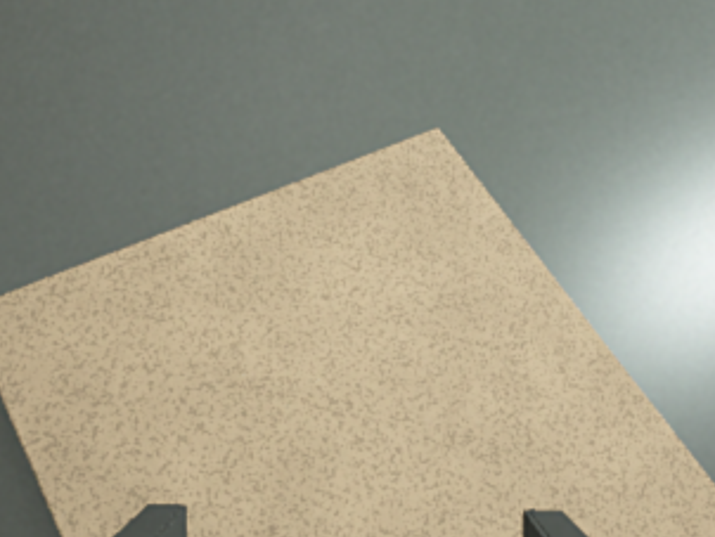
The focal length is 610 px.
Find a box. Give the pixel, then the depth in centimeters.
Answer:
[344,441], 22.9 centimeters

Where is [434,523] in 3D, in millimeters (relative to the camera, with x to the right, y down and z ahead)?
(28, 94, 219)

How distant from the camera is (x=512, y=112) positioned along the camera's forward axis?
0.37 meters

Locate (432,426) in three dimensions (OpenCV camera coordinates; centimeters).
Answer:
(2.9, 6.3, 23.8)

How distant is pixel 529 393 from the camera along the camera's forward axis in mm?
253

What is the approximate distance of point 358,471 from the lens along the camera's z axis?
0.22 metres

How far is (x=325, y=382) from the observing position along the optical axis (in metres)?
0.24

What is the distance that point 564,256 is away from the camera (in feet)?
1.07

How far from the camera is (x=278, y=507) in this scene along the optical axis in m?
0.21

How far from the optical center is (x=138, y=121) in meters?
0.32

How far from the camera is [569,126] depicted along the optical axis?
375mm
